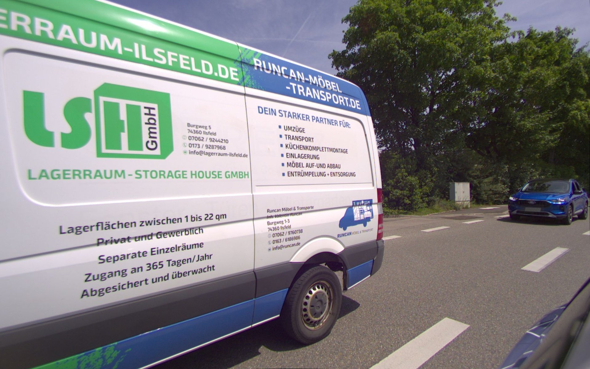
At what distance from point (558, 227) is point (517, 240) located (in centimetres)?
366

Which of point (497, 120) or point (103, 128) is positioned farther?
point (497, 120)

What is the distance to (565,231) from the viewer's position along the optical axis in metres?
9.28

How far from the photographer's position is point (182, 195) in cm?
205

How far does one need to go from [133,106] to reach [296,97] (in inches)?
55.8

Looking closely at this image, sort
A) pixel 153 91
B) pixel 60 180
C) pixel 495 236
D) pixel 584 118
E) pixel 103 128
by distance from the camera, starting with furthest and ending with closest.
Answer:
1. pixel 584 118
2. pixel 495 236
3. pixel 153 91
4. pixel 103 128
5. pixel 60 180

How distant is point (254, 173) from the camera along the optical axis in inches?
96.9

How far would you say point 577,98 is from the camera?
20.1 meters

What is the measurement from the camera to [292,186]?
2.68 m

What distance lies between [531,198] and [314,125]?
12.1 metres

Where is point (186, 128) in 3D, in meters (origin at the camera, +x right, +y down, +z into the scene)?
(-0.73, -0.35, 2.12)

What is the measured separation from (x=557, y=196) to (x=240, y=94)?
519 inches

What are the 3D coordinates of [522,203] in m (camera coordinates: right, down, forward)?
(8.67, 0.80, 11.41)

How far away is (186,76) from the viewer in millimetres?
2138

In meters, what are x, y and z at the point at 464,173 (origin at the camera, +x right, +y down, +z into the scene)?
(10.15, -0.41, 17.85)

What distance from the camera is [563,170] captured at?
24537 mm

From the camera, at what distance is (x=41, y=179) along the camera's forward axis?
1.57m

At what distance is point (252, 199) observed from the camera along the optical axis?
2.39m

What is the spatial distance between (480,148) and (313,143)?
2153cm

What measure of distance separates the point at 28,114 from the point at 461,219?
1368 centimetres

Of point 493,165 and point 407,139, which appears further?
point 493,165

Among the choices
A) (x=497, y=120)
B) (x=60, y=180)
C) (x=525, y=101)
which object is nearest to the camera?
(x=60, y=180)

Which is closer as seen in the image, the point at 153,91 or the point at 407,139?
the point at 153,91
